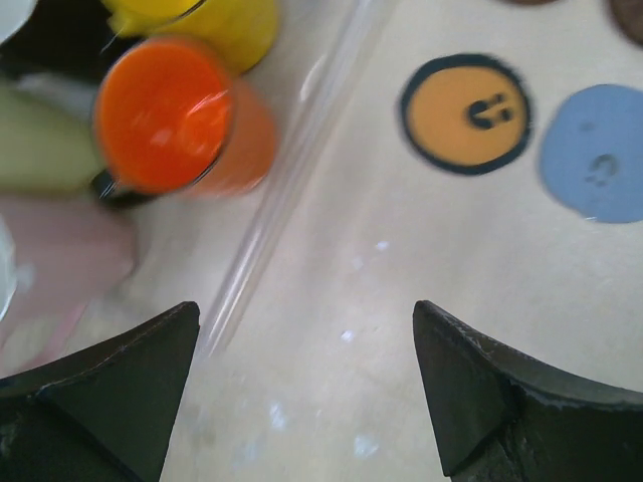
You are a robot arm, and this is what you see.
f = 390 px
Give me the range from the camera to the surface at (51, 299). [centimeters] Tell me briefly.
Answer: 24.1cm.
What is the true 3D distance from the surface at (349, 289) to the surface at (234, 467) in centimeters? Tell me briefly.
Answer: Roughly 17.4cm.
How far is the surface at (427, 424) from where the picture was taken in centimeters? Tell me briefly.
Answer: That's 28.1cm.
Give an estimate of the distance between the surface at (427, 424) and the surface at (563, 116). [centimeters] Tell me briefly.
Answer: ~23.1cm
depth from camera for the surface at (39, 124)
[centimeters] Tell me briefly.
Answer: That's 23.6cm.
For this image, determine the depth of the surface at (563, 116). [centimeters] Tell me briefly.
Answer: The surface at (563, 116) sits about 25.6cm away.
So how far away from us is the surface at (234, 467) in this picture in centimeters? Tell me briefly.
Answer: It's 31.3cm away.
